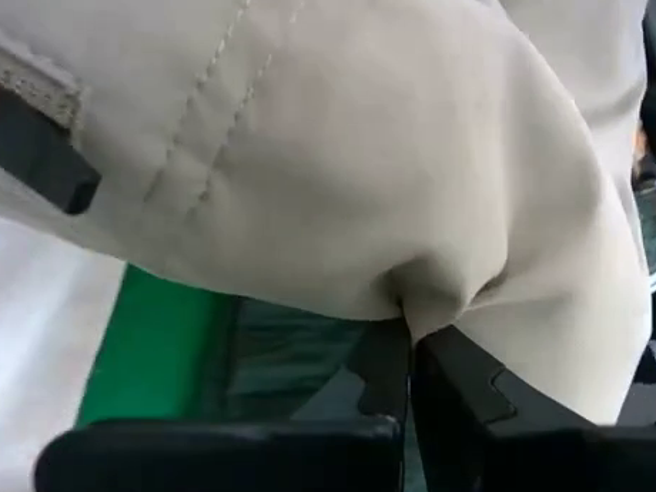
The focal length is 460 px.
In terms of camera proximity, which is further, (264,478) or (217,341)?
(217,341)

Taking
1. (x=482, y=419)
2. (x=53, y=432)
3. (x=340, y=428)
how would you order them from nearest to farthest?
1. (x=340, y=428)
2. (x=482, y=419)
3. (x=53, y=432)

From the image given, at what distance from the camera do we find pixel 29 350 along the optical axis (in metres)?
0.151

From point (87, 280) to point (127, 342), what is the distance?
2.6cm

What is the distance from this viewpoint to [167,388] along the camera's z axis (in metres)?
0.174

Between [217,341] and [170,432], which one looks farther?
[217,341]

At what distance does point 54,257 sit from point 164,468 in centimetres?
14.8

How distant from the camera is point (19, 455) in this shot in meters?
0.143

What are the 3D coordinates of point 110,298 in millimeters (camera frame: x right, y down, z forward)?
(-78, 19, 169)

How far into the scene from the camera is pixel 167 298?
0.182 metres

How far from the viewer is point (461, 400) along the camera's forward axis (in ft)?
0.207

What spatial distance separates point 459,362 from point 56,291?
141mm

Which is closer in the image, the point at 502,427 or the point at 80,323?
the point at 502,427

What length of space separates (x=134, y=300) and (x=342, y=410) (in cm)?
13.5

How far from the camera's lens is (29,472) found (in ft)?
0.473

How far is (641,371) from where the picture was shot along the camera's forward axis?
62.6 cm

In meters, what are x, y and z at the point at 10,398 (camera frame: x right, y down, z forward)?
(-0.097, 0.047, 0.145)

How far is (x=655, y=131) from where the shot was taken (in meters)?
0.656

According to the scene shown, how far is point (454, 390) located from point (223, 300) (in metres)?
0.141

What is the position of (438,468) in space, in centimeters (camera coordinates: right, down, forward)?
(1.8, 3.7, 7.5)

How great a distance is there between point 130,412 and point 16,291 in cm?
5.5

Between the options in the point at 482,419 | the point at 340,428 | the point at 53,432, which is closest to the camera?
the point at 340,428

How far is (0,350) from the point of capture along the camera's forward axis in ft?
0.479
